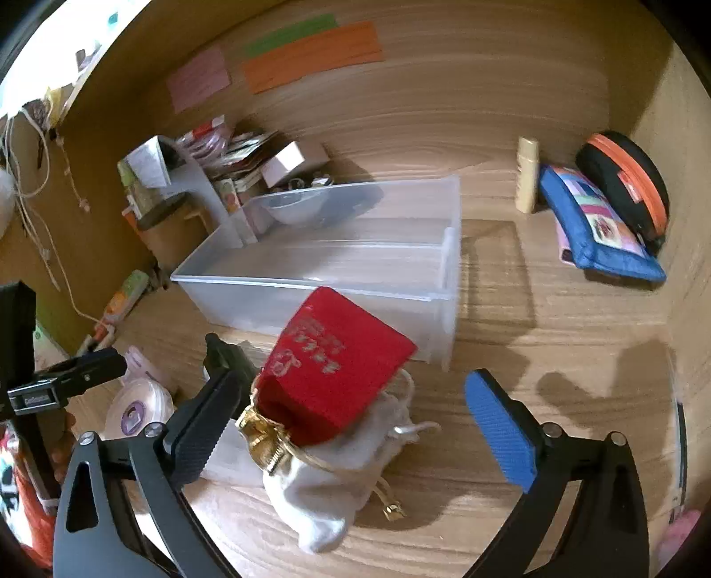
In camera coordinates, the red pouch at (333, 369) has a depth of 4.4in.
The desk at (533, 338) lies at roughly 7.2in from the camera.
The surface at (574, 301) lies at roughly 7.6in from the camera.
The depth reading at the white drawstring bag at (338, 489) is 3.9in.
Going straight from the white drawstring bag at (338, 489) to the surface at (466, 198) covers 15.2in.
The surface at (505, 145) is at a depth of 11.3in.
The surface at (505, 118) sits 10.3in from the camera.
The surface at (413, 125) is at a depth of 12.3in.
